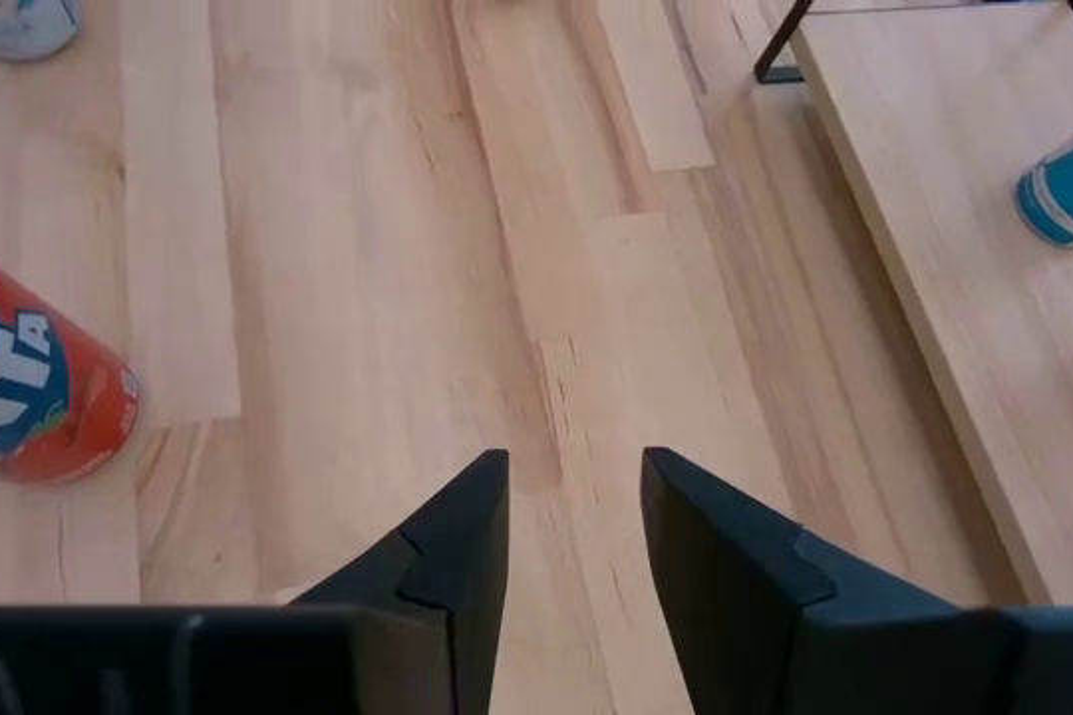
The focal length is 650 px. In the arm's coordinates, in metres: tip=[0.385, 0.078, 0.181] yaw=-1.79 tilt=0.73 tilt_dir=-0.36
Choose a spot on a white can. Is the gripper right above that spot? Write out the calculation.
White can: at (20, 30)
Where the gripper would land: (493, 554)
Error right in the image ≈ -0.241 m
Error up in the image ≈ 0.243 m
Image right, in the arm's axes = (cos(yaw), sin(yaw)) = (cos(-1.79), sin(-1.79)) = (-0.217, -0.976)
Image up, in the arm's axes = (-sin(yaw), cos(yaw)) = (0.976, -0.217)
Move = error right · image right + error up · image up = -0.241 · (-0.217, -0.976) + 0.243 · (0.976, -0.217) = (0.289, 0.182) m
New position = tip + move = (0.385, 0.078) + (0.289, 0.182) = (0.674, 0.260) m
Distance to move = √(0.289² + 0.182²) = 0.342 m
Lined up (within 0.02 m)? 0.342 ≥ 0.02, so no
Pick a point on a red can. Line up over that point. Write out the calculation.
Red can: at (12, 388)
Where the gripper would land: (493, 554)
Error right in the image ≈ -0.159 m
Error up in the image ≈ 0.041 m
Image right, in the arm's axes = (cos(yaw), sin(yaw)) = (cos(-1.79), sin(-1.79)) = (-0.217, -0.976)
Image up, in the arm's axes = (-sin(yaw), cos(yaw)) = (0.976, -0.217)
Move = error right · image right + error up · image up = -0.159 · (-0.217, -0.976) + 0.041 · (0.976, -0.217) = (0.075, 0.146) m
New position = tip + move = (0.385, 0.078) + (0.075, 0.146) = (0.460, 0.224) m
Distance to move = √(0.075² + 0.146²) = 0.164 m
Already lined up (within 0.02 m)? 0.164 ≥ 0.02, so no
